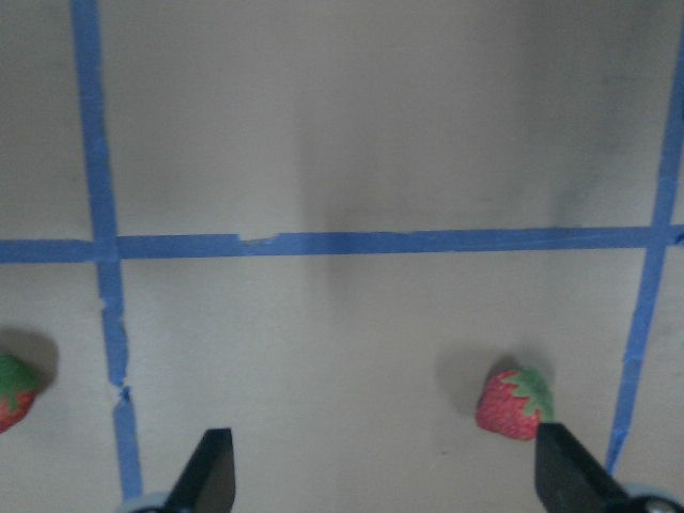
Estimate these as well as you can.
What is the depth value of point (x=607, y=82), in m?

0.208 meters

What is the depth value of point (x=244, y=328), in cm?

22.0 centimeters

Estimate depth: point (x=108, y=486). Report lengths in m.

0.231 meters

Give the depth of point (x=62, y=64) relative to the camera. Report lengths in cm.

18.7 centimeters

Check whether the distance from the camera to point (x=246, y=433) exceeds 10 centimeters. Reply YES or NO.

YES

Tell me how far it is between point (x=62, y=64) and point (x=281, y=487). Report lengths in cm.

20.8 centimeters

